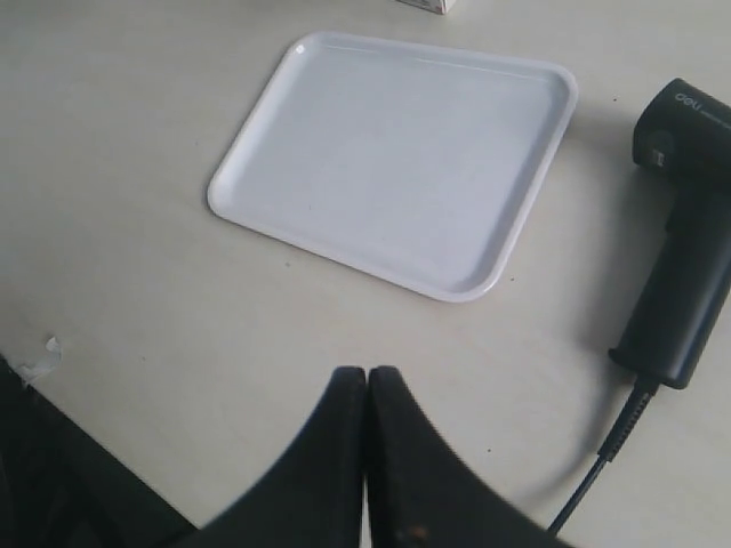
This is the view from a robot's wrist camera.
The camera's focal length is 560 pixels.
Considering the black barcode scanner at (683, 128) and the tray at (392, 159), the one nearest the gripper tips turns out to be the black barcode scanner.
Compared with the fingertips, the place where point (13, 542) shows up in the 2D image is lower.
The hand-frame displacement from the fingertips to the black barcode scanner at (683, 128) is 0.170 m right, 0.030 m up and 0.202 m forward.
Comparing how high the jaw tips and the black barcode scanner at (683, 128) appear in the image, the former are lower.
